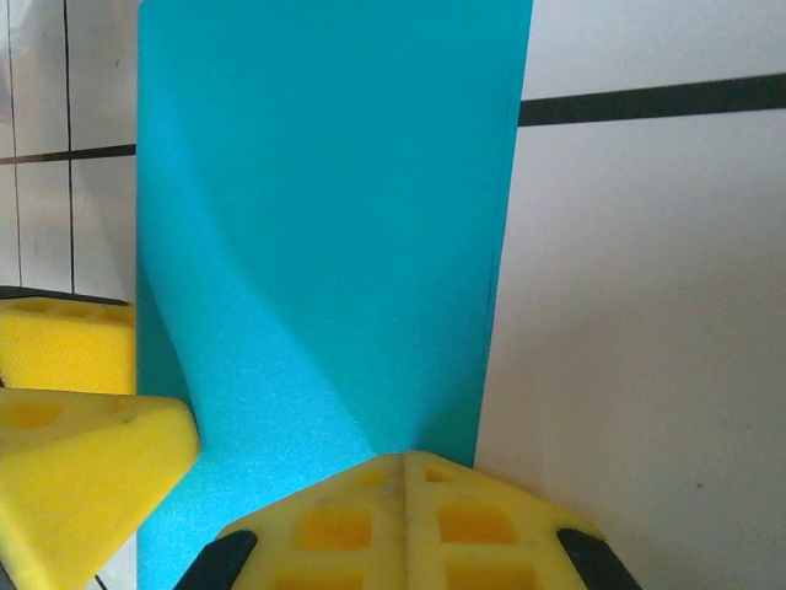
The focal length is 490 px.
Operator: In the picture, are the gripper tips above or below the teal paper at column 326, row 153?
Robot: In the picture, the gripper tips are below the teal paper at column 326, row 153.
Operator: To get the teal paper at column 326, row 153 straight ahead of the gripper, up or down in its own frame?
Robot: In the end effector's frame, pointing straight at the teal paper at column 326, row 153 requires the gripper to move up.
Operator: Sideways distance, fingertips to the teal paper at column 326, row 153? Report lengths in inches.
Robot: For the teal paper at column 326, row 153: 0.6 inches to the left.
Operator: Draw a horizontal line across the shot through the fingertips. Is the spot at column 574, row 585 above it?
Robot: No.
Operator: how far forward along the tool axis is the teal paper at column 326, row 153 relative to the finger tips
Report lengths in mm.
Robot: 30 millimeters more.
